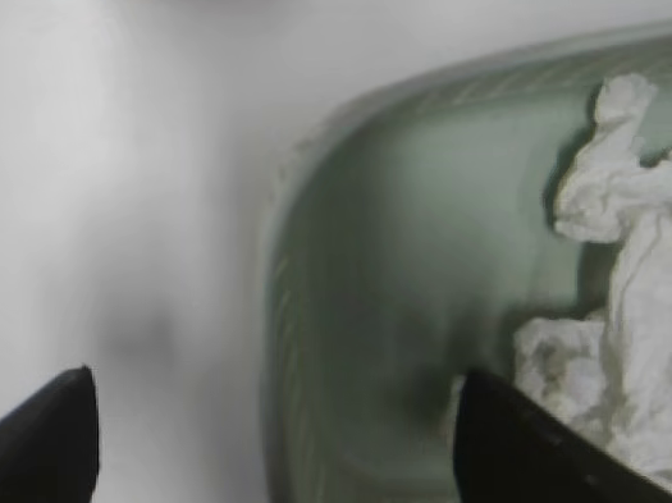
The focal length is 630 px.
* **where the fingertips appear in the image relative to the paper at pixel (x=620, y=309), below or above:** below
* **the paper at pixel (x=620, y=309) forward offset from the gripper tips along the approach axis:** 6.0cm
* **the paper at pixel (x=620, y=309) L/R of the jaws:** right
